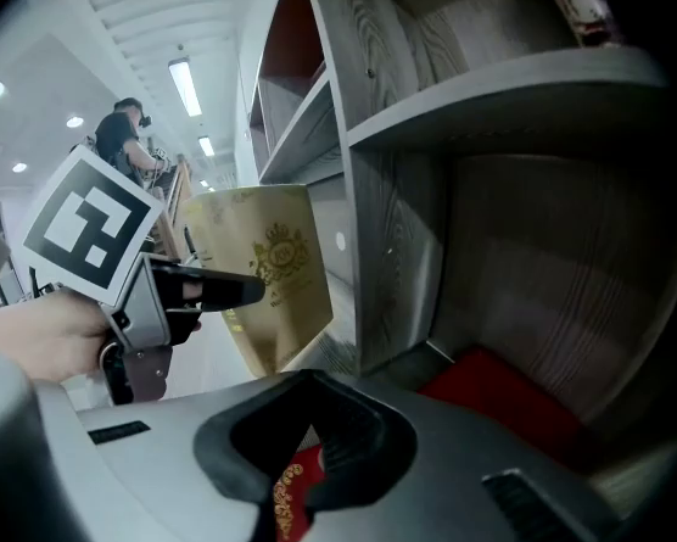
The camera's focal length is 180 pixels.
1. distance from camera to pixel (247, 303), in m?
Roughly 0.156 m
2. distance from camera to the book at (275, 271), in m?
Roughly 0.200 m
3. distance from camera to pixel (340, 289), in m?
Roughly 0.472 m
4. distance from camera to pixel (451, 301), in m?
Roughly 0.241 m
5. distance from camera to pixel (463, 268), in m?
Roughly 0.215 m
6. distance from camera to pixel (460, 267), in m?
Roughly 0.218 m
